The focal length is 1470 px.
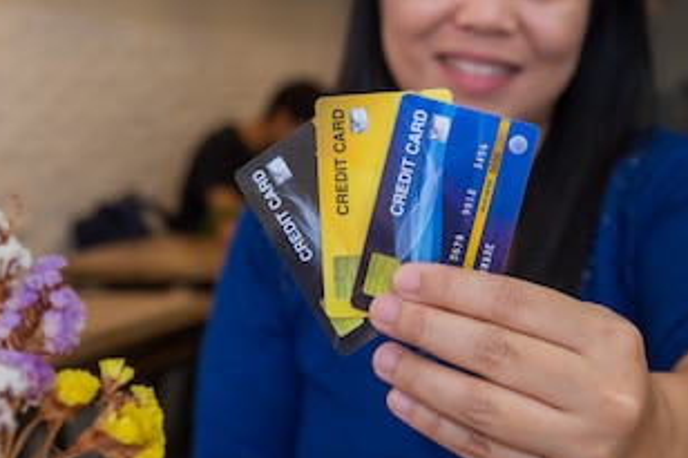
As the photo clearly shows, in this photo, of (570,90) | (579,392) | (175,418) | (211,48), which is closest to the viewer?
(579,392)

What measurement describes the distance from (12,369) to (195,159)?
5.56m

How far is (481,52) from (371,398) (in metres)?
0.33

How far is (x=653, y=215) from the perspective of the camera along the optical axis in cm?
136

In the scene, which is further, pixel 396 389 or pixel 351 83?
pixel 351 83

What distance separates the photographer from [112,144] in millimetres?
6065

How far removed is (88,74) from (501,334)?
5202 mm

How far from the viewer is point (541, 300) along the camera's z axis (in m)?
0.81

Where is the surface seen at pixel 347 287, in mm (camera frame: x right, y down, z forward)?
(2, 34, 867)

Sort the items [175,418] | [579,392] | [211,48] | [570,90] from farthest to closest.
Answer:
[211,48], [175,418], [570,90], [579,392]

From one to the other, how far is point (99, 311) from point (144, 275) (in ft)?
2.69

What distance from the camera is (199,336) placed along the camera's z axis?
4.69 metres

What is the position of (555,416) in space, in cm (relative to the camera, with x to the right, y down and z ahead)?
(12, 10, 82)

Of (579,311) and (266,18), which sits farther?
(266,18)

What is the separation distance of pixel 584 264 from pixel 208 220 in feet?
14.9

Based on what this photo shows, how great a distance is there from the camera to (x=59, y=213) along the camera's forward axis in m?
5.63

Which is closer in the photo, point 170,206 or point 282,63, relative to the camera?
point 170,206

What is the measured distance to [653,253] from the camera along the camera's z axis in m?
1.33

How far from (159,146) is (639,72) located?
5.14 m

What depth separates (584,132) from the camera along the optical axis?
1435mm

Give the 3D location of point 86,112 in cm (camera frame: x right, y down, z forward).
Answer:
(-102, -46, 581)

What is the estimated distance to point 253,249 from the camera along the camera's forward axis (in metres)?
1.49

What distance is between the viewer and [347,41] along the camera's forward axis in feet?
5.16
